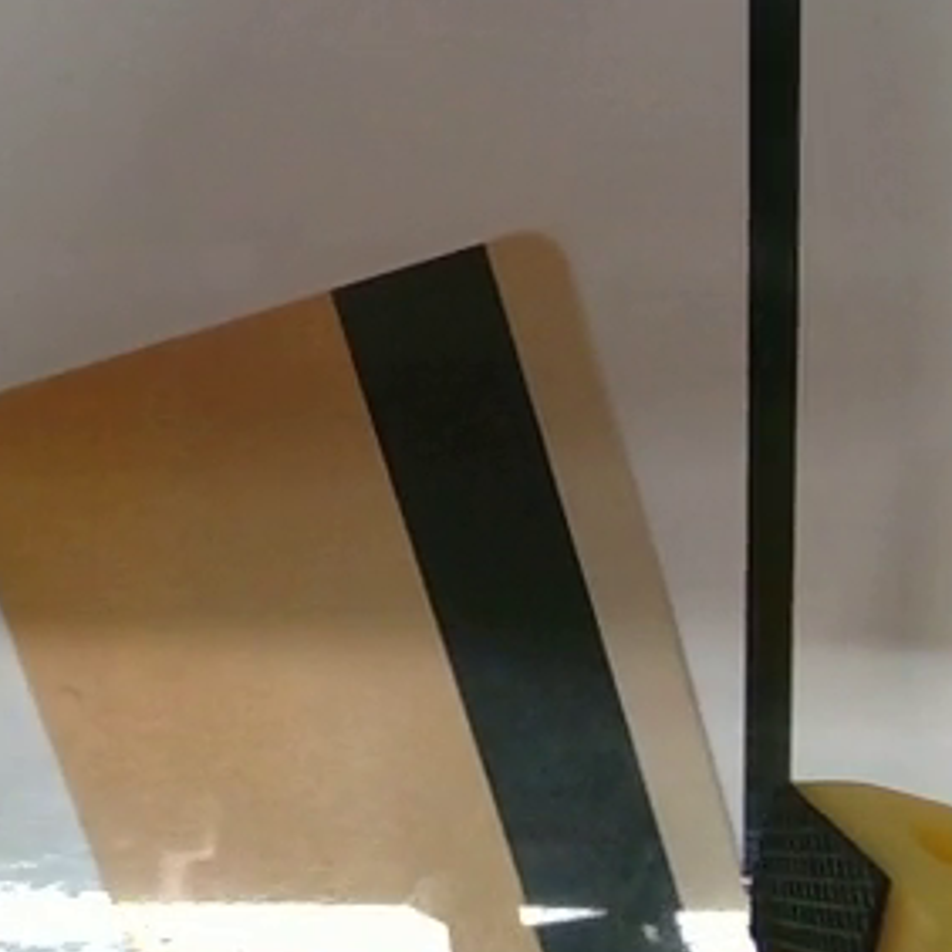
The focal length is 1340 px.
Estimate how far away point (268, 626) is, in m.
0.11
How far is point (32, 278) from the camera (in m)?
0.11
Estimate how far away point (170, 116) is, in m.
0.11
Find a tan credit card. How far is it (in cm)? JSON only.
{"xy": [319, 548], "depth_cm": 11.2}
